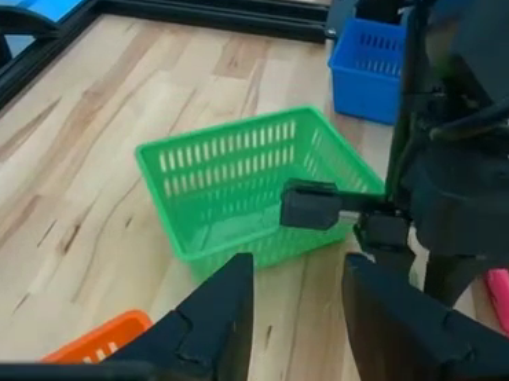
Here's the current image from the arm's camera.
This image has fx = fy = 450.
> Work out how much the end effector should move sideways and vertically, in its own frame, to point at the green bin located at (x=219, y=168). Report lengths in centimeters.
left 4.1 and down 3.8
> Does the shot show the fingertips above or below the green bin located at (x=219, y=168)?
below
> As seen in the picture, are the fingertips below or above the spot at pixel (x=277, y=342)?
above
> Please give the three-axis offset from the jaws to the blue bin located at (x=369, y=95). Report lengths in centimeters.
right 9.4, up 0.2 and forward 34.1
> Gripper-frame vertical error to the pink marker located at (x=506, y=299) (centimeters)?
down 11.1
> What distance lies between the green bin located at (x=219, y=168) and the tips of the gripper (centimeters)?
23.2
